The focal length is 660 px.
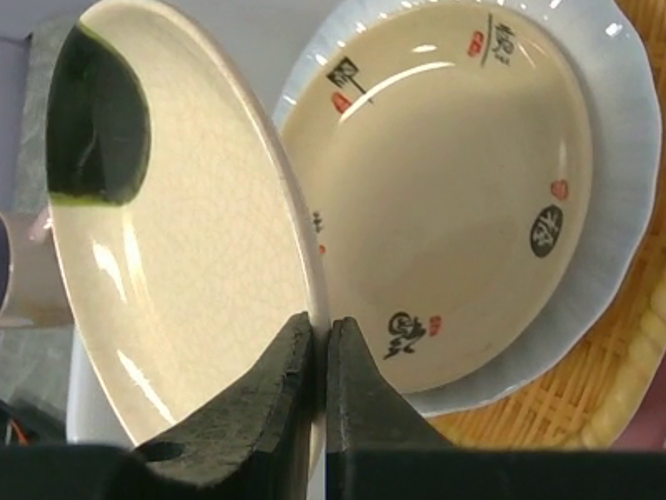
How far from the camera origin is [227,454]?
0.07m

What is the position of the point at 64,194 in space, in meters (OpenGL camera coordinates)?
(-0.095, 0.020, -0.232)

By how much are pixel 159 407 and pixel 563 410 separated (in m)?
0.14

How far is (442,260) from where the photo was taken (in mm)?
246

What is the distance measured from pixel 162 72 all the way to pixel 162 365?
0.326 ft

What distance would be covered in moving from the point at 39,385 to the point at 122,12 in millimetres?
588

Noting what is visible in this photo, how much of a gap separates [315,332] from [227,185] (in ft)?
0.21

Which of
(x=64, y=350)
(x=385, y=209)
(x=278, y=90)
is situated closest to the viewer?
(x=385, y=209)

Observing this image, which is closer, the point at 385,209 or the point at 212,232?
the point at 212,232

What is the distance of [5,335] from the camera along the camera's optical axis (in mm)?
730

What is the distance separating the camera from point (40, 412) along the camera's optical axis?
2.148 ft

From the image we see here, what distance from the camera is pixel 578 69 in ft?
0.69

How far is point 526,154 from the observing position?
0.23 metres

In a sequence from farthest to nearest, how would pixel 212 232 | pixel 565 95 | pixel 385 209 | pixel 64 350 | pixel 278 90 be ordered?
1. pixel 64 350
2. pixel 278 90
3. pixel 385 209
4. pixel 565 95
5. pixel 212 232

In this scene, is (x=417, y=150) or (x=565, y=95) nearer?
(x=565, y=95)

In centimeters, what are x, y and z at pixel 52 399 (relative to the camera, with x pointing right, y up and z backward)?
(-27.4, -14.6, -64.2)

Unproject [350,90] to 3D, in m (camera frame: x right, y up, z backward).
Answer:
(0.008, 0.070, -0.286)

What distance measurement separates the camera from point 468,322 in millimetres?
228

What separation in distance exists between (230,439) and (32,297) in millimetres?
428

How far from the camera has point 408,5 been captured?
26.2 centimetres

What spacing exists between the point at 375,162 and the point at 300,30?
15.0 centimetres

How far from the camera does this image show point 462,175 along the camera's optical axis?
0.24 metres

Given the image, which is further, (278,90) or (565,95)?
(278,90)
